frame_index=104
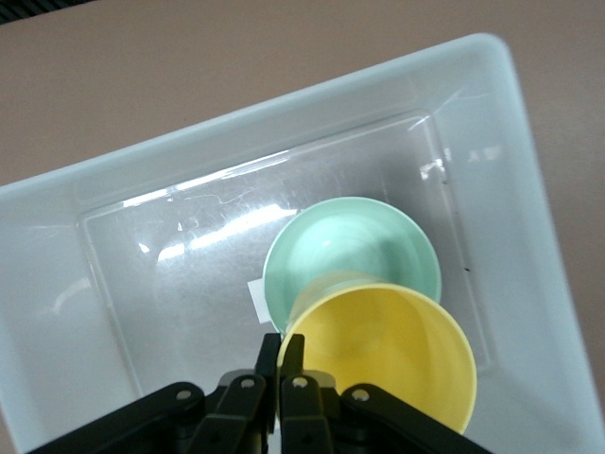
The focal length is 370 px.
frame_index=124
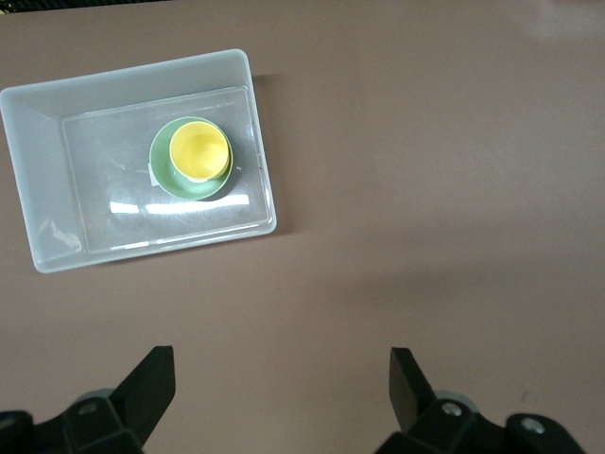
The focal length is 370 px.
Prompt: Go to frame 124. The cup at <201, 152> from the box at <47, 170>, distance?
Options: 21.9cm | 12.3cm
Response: 21.9cm

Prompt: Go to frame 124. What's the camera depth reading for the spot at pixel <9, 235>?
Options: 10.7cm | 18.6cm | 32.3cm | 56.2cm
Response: 56.2cm

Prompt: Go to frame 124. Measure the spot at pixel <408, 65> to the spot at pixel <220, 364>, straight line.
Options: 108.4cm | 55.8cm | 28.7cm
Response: 55.8cm

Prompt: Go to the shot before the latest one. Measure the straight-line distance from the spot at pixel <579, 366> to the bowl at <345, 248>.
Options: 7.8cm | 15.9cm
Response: 15.9cm

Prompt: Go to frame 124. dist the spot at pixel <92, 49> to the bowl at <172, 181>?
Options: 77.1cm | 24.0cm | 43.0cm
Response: 24.0cm

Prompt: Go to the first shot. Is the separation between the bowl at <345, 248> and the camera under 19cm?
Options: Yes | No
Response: No

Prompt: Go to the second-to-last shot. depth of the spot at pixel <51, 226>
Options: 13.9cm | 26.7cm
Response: 26.7cm

